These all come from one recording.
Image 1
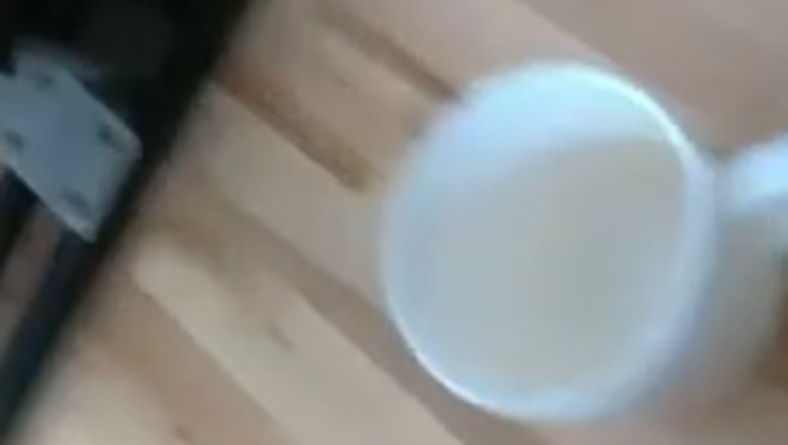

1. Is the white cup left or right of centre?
right
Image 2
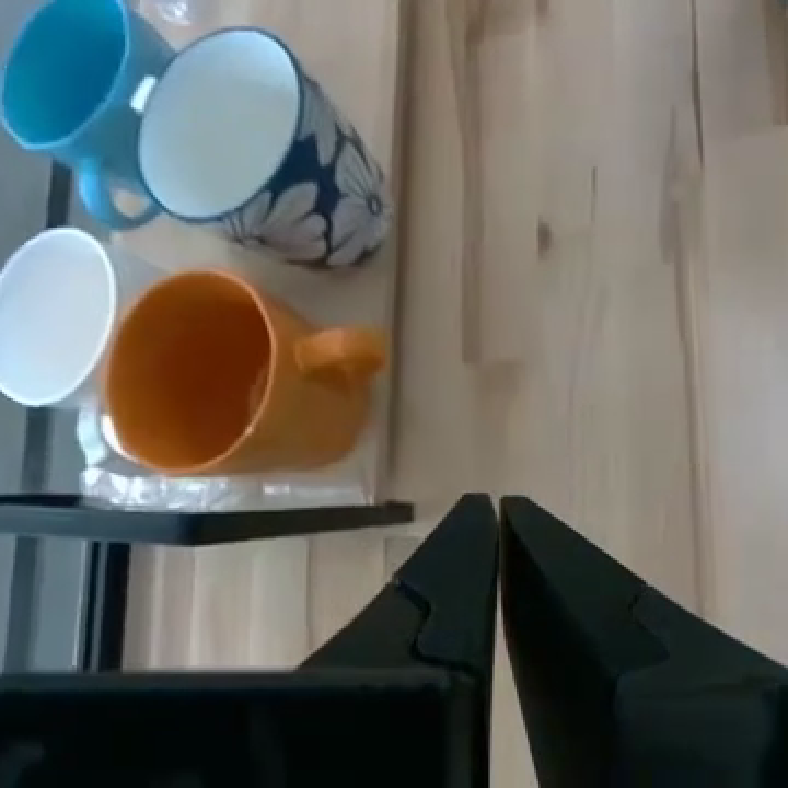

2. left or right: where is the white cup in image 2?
left
